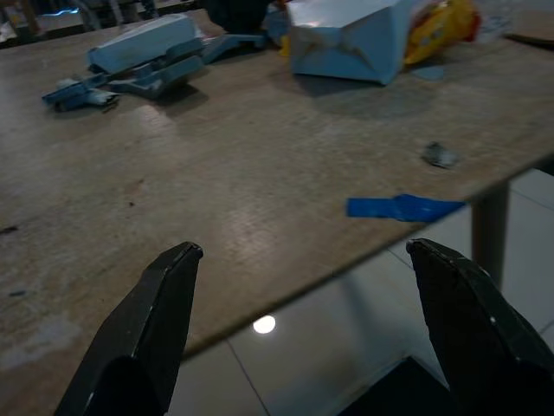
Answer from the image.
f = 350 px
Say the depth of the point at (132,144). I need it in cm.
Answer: roughly 33.0 centimetres
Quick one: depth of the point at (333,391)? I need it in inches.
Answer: roughly 32.2 inches
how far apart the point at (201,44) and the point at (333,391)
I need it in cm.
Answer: roughly 76.2 centimetres
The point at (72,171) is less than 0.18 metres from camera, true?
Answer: no
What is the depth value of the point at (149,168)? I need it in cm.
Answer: roughly 29.4 centimetres
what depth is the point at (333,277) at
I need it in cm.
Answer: roughly 19.7 centimetres
